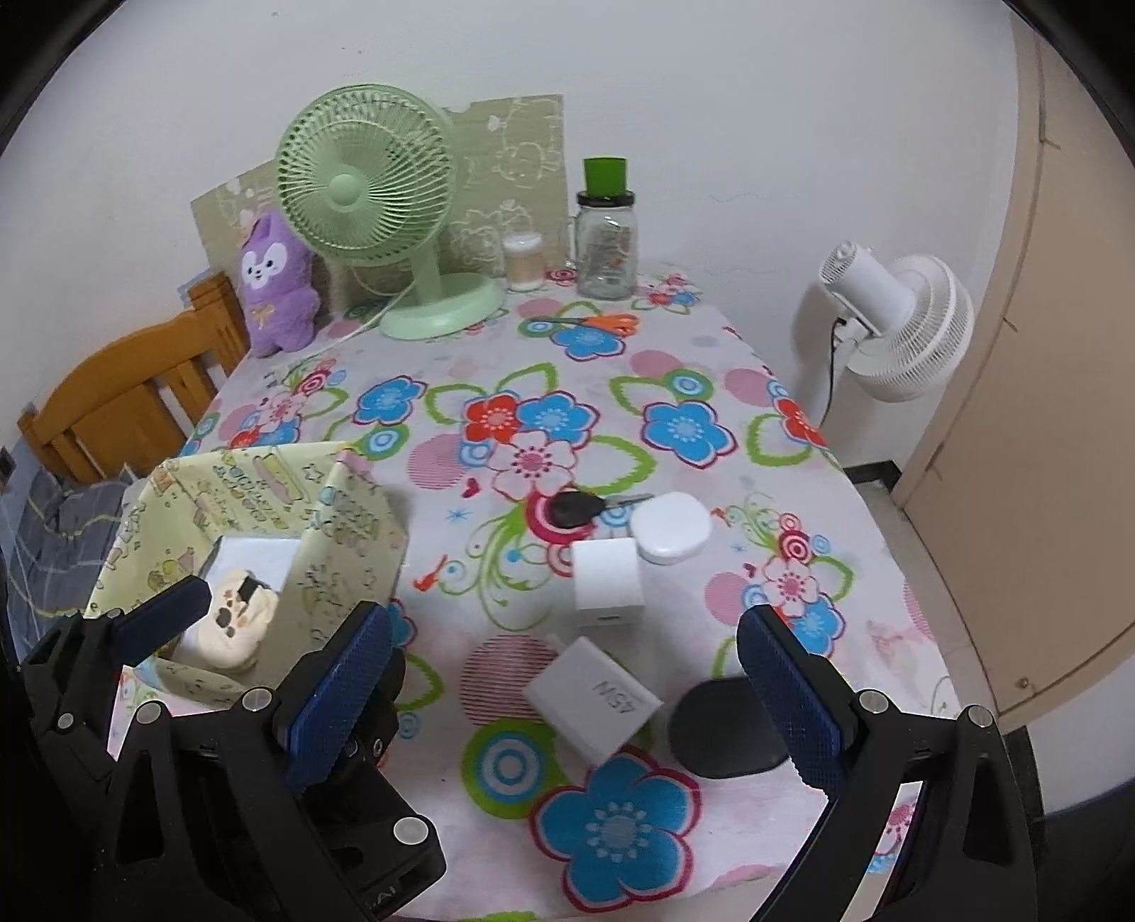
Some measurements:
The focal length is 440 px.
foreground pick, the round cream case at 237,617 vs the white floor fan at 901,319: round cream case
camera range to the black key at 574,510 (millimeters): 301
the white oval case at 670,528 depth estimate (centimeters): 27.0
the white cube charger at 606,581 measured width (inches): 1.5
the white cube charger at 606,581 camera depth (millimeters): 241
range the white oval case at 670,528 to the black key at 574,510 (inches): 2.7
